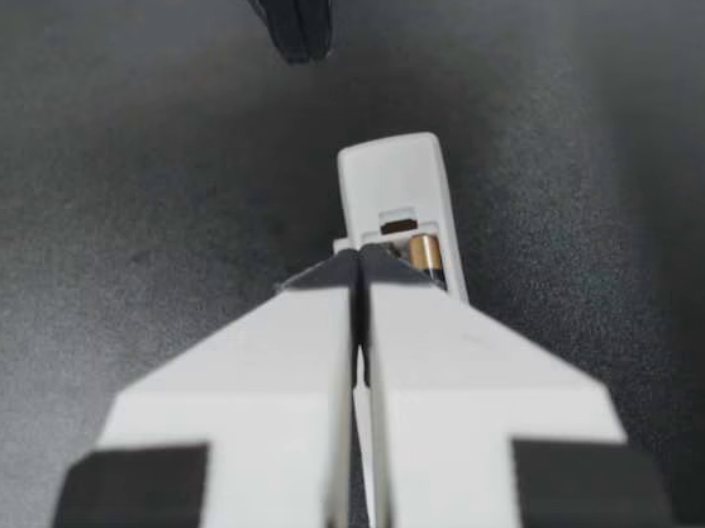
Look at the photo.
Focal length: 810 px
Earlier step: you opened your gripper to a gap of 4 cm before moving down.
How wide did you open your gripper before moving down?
4 cm

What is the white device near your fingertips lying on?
The white device is lying on a dark, flat surface.

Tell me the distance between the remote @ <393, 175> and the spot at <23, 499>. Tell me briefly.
I'd say 8.2 inches.

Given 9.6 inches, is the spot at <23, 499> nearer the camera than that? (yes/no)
no

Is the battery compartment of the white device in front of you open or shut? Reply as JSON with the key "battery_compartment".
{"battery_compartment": "open"}

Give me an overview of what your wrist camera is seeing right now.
My gripper's white fingers with black tips are over a white remote-like device on a dark surface. A battery with a copper-coloured end shows in the device's back. Part of a black object is visible at the top edge of the view.

